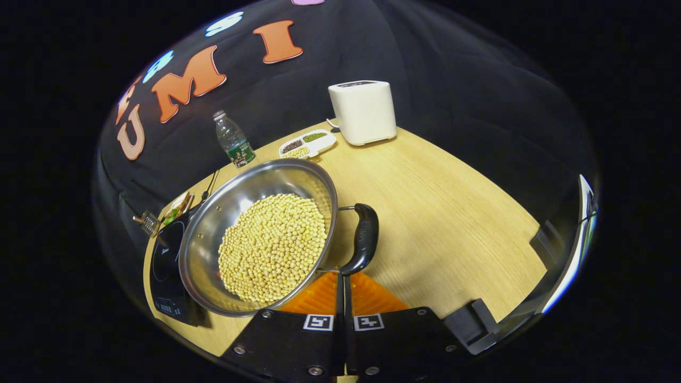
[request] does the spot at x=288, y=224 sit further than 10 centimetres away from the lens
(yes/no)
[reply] yes
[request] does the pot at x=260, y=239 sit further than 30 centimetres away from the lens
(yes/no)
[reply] no
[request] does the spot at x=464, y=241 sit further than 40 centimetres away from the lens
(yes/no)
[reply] no
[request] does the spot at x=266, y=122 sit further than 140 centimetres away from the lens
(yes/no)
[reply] no
